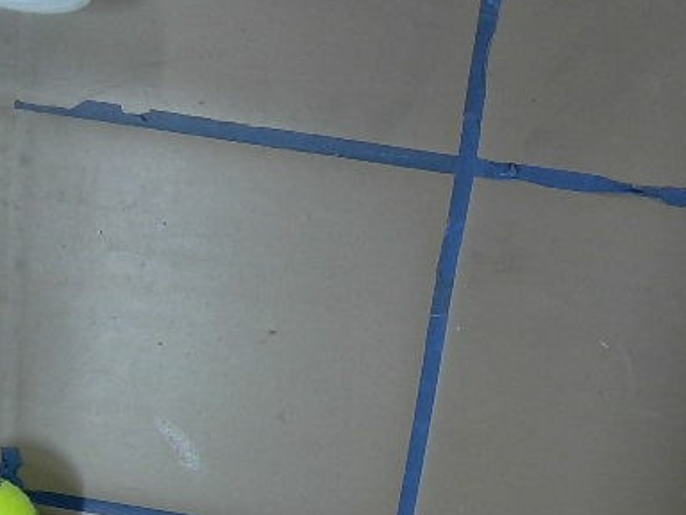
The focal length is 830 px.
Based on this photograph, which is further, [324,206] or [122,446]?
[122,446]

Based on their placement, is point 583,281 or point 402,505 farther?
point 402,505

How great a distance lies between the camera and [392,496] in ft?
1.602

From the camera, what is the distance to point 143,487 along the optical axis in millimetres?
506

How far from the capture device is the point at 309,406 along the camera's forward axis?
0.484m

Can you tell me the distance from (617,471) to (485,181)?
0.187 meters

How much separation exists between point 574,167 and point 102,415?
31.0 centimetres

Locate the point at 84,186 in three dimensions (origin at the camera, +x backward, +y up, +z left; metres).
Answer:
(-0.476, 0.039, 0.144)

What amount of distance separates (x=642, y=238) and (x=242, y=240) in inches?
8.71

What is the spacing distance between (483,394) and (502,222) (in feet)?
0.328

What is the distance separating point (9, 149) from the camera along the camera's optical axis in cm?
47.7

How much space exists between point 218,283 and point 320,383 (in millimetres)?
82

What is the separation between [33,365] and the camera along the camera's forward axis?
500 millimetres

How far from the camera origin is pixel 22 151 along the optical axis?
476 millimetres

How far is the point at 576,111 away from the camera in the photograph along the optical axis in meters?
0.436

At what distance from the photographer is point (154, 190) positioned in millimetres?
471

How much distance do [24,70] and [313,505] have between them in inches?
11.68

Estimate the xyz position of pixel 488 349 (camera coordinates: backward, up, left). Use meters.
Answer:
(-0.465, -0.052, -0.083)

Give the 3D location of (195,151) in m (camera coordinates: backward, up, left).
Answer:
(-0.464, 0.058, 0.081)

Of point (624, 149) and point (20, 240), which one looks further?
point (20, 240)

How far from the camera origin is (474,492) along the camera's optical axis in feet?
1.580
